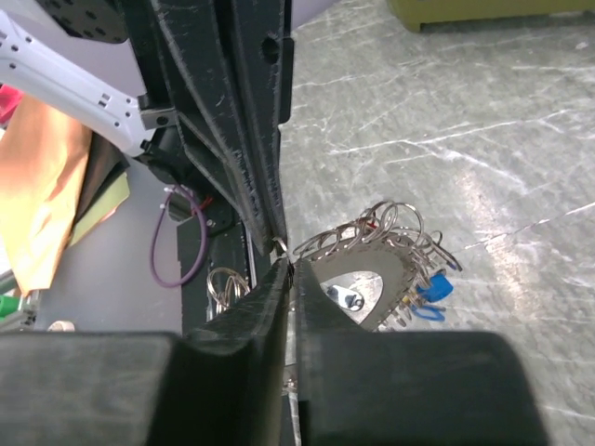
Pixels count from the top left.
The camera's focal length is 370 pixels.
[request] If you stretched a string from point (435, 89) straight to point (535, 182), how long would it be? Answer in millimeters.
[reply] 181 mm.
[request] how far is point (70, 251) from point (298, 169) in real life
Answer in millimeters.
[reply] 535 mm.
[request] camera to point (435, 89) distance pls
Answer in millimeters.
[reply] 476 mm.
